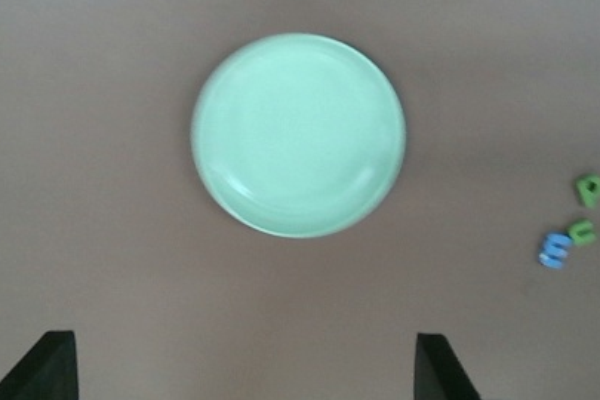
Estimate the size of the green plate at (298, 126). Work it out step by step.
Physical size ≈ 20.4 cm
Edge pixels: (191, 135), (405, 135)
Size in the image = 405 - 191 = 214 px
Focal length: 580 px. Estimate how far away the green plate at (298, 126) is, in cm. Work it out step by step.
Depth = focal length × physical size / size in the image = 580 × 20.4 / 214 = 55.3 cm
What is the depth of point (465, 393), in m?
0.119
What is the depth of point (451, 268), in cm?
62.0
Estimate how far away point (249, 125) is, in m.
0.570
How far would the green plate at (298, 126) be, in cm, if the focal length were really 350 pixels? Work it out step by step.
Depth = focal length × physical size / size in the image = 350 × 20.4 / 214 = 33.4 cm
